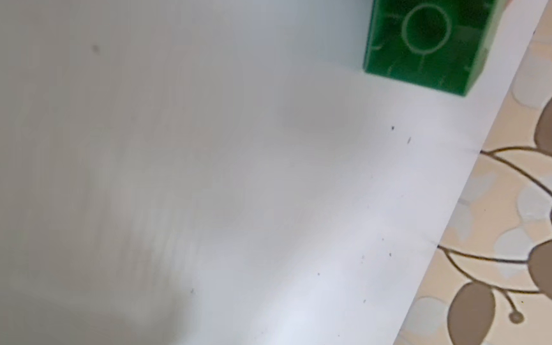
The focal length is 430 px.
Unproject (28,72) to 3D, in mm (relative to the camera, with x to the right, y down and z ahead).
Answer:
(-31, -12, 50)

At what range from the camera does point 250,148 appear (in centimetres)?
10.2

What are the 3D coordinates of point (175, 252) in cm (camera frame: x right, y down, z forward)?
(-2.3, 1.7, 9.0)

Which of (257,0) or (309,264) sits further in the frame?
(309,264)

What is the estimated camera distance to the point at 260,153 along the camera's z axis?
10.7 centimetres

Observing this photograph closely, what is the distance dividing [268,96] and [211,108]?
0.068ft

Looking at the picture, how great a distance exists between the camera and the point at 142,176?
0.241 feet

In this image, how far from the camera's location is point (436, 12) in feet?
0.439

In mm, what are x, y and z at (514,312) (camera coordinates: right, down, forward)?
(324, 187, 634)

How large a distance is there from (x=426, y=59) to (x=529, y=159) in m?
0.581

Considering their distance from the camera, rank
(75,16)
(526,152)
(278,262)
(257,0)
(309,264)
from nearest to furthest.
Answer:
(75,16) → (257,0) → (278,262) → (309,264) → (526,152)

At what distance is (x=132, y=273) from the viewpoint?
8.0 cm

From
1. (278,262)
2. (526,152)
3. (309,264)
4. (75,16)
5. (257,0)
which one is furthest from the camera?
(526,152)

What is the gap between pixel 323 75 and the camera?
0.415 feet

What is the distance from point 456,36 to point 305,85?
47 mm

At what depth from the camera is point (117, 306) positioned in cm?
7.9

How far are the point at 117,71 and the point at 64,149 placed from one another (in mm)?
13

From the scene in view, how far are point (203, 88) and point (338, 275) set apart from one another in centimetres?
16.1

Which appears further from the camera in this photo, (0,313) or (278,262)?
(278,262)

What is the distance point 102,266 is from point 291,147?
0.215 ft

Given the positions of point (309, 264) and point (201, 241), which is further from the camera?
point (309, 264)

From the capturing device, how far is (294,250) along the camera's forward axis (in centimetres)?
15.3

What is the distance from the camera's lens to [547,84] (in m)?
0.643
